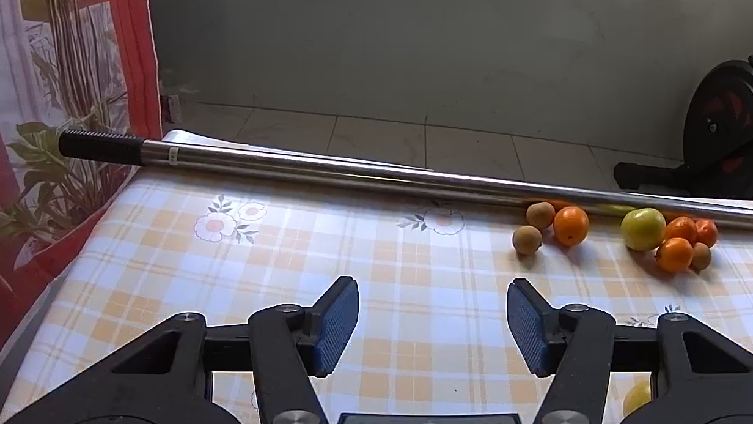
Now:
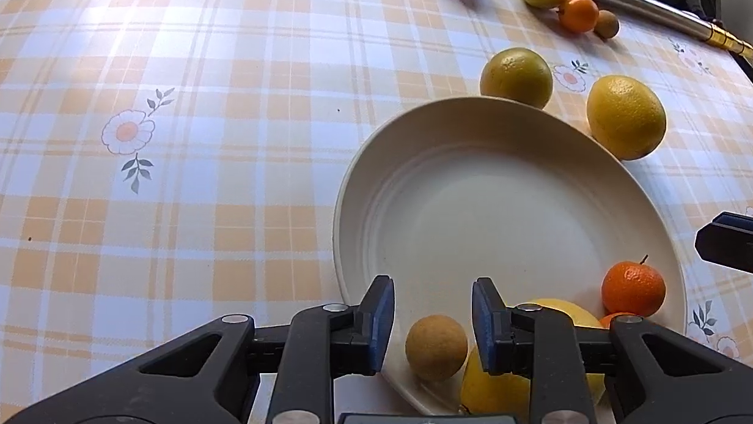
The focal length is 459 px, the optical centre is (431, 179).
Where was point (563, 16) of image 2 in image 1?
[660, 260]
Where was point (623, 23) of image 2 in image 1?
[716, 244]
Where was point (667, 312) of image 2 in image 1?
out of view
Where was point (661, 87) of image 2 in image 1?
[748, 312]
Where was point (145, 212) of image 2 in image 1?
out of view
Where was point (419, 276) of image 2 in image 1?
out of view
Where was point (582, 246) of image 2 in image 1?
out of view
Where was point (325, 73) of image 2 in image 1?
[445, 353]
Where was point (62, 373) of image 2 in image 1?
out of view
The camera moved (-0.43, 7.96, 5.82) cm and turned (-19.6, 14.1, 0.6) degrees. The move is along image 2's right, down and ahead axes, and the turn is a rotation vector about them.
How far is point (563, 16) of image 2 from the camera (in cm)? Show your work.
Same point in image 1: (660, 260)
Lens distortion: too large to triangulate
Depth by eye ≈ 39.4 cm
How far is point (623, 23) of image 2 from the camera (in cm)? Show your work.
Same point in image 1: (716, 244)
Lens distortion: too large to triangulate
Depth by eye ≈ 46.7 cm
